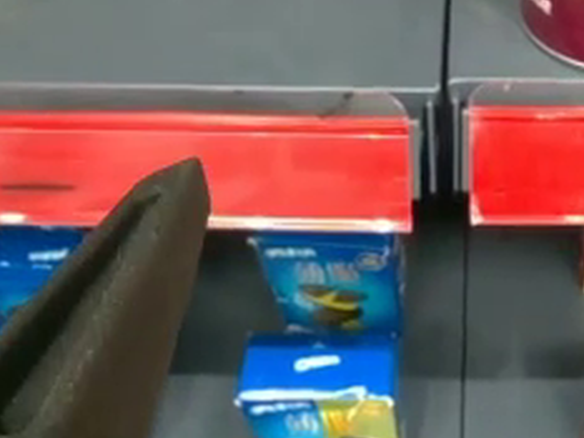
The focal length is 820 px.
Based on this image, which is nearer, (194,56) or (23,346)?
(23,346)

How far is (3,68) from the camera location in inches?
11.66

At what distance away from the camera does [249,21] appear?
29.1cm

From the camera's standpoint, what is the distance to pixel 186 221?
0.12 metres

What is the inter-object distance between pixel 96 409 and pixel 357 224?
19.2 cm

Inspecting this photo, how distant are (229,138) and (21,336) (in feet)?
0.60

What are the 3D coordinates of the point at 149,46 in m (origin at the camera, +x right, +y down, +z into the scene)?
(-0.046, -0.058, 0.292)

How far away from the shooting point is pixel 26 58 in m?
0.30

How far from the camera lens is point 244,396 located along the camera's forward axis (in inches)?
19.69

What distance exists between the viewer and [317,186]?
0.28 m

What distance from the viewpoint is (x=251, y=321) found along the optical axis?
2.094 ft

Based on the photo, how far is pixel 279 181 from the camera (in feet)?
0.91

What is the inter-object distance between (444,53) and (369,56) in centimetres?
2.5

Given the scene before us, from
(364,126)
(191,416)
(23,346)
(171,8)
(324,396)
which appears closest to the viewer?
(23,346)

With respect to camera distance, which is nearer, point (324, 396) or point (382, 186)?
point (382, 186)

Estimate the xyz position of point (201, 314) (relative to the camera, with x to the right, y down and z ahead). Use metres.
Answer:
(-0.065, 0.073, 0.653)

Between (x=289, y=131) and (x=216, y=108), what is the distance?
0.085ft

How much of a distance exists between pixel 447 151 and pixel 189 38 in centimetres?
9.6

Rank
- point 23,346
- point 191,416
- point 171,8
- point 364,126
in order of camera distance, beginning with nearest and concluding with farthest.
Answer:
point 23,346 < point 364,126 < point 171,8 < point 191,416

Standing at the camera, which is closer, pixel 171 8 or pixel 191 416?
pixel 171 8

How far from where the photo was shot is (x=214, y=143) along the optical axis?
275 millimetres

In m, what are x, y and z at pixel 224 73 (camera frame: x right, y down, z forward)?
(-0.021, -0.047, 0.277)

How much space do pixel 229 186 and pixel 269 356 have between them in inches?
9.76
